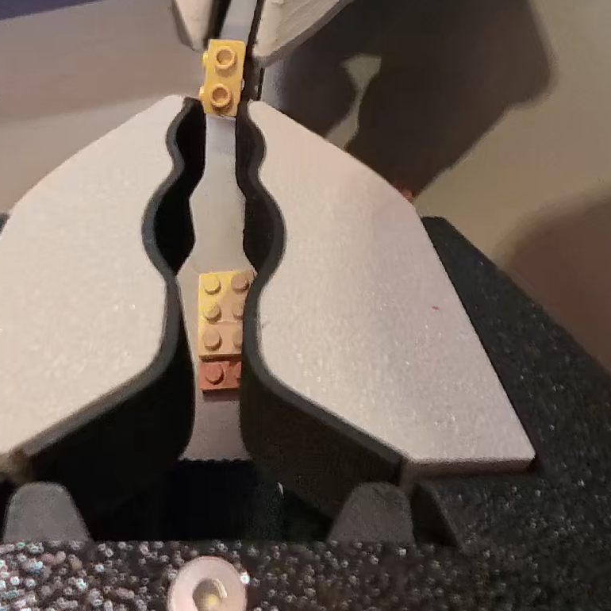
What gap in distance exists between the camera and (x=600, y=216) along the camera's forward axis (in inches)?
7.57

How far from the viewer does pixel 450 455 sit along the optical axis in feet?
0.231

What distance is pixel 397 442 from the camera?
0.070 meters

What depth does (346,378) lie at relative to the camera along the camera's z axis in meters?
0.075

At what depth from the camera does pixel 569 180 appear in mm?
197

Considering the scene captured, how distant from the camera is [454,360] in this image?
0.258ft

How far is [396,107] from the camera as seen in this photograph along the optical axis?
8.28 inches
